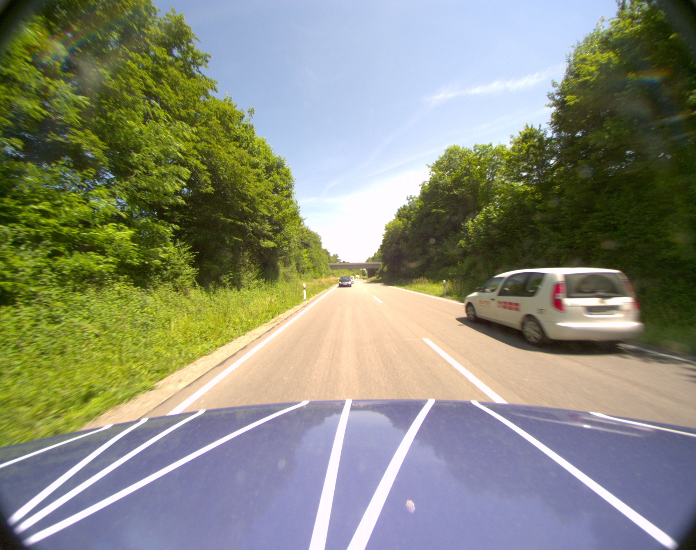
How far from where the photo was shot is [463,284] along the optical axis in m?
21.1

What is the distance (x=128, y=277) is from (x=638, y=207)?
18.6 m

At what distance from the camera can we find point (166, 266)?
1051 cm

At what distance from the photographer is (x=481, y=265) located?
841 inches

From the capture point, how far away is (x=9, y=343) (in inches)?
173

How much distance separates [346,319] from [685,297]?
10.7 meters

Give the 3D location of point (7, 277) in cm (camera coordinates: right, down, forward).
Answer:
(-709, -1, 507)

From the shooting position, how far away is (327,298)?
17.8 meters

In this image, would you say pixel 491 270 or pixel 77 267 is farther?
pixel 491 270

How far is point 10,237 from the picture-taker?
4.75 m

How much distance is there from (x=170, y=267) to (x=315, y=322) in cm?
664

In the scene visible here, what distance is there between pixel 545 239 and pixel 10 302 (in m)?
21.3

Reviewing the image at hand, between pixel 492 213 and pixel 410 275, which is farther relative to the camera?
pixel 410 275

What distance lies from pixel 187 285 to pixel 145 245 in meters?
2.11

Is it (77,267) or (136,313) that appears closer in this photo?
(77,267)

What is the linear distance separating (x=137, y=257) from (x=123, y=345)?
12.6 feet

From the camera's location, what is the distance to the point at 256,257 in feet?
65.1

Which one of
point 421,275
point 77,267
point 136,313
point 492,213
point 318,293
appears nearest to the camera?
point 77,267

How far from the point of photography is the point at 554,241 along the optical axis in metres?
12.9

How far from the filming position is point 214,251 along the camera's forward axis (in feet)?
44.0

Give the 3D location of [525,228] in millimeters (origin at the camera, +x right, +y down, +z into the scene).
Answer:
(11757, -3254, 16272)

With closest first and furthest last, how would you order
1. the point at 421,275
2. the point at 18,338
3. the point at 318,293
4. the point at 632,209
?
the point at 18,338, the point at 632,209, the point at 318,293, the point at 421,275

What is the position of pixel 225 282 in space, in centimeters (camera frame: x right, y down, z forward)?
(-710, 28, 1403)
